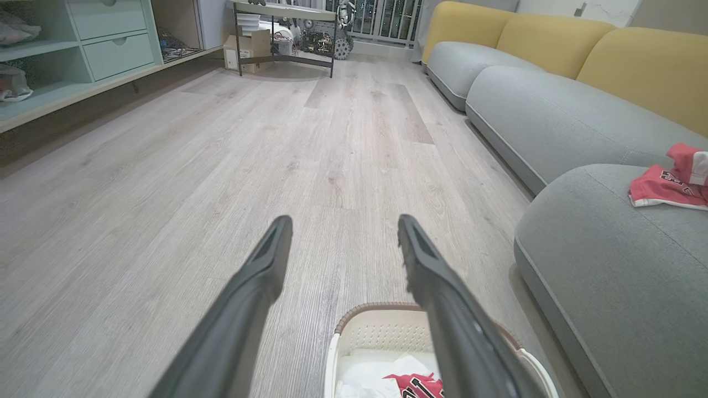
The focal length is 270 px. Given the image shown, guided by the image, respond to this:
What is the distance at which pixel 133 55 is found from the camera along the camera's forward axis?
1.21 metres

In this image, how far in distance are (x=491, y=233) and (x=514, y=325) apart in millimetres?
318

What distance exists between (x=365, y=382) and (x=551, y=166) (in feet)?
3.00

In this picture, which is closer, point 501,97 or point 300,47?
point 501,97

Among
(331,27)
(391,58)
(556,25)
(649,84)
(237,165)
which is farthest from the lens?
(391,58)

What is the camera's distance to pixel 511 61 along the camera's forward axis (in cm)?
174.5

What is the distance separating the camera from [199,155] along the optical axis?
1.05 m

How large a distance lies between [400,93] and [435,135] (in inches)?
30.96

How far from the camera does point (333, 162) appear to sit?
3.680ft

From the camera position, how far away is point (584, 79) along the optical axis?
60.17 inches

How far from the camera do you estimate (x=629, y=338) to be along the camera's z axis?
0.38 metres

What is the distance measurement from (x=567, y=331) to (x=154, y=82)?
2.26 m

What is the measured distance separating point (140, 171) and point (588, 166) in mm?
1304

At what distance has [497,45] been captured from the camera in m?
2.54

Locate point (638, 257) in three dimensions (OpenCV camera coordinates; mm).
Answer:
(446, 106, 395)

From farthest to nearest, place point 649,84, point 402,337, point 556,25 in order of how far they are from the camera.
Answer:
point 556,25
point 649,84
point 402,337

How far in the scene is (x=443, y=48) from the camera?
2261 millimetres

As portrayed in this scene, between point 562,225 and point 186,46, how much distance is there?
2175 millimetres

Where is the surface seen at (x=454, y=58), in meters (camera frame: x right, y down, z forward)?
(0.758, -0.967, 1.962)

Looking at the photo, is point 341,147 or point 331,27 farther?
point 331,27

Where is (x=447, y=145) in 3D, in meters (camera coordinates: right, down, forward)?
(0.498, -0.234, 1.406)

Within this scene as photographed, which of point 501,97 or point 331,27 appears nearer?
point 501,97

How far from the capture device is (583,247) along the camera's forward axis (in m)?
0.49
